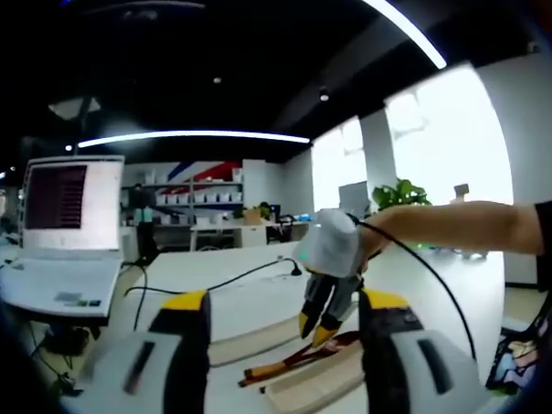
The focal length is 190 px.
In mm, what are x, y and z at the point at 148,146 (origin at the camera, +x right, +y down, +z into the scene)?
(-3503, -1645, 4183)

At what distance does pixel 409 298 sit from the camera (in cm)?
31.6

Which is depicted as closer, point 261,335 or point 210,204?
point 261,335

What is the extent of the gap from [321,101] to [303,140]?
1318mm

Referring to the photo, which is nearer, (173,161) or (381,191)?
(381,191)

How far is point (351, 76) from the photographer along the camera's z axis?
6.907 feet

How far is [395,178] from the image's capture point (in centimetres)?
245.0

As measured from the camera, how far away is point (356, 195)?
9.723 ft

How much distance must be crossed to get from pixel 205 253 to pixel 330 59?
251.4 centimetres

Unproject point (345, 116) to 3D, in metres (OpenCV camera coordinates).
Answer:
(1.340, -1.773, 3.244)

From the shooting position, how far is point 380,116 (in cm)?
256.4

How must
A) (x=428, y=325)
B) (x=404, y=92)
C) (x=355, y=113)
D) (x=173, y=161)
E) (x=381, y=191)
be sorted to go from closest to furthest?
(x=428, y=325) → (x=381, y=191) → (x=404, y=92) → (x=355, y=113) → (x=173, y=161)

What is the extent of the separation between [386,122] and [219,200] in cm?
435.8

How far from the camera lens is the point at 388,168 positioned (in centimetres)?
254.6

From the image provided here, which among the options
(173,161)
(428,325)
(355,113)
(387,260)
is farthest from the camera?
(173,161)

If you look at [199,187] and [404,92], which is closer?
[404,92]

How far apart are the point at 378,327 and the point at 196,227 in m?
3.216

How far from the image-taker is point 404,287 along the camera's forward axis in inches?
14.86

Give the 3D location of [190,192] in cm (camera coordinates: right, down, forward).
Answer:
(-229.6, -39.5, 475.7)

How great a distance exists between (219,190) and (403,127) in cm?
459.8

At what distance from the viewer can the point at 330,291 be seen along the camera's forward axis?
0.257m

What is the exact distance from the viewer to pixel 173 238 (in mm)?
4457

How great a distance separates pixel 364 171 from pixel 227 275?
10.451 feet
